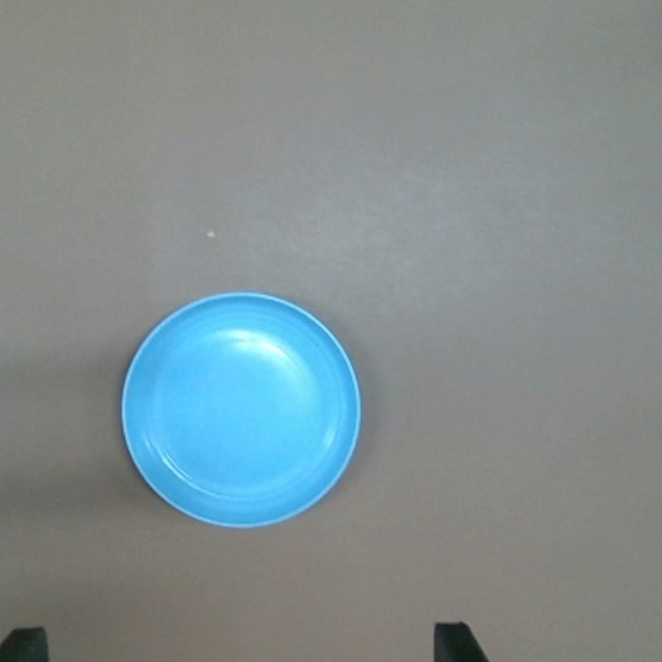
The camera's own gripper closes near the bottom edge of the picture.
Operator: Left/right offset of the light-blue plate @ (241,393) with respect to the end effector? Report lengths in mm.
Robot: left by 23
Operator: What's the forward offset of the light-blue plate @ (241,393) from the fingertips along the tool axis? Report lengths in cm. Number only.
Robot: 40.6
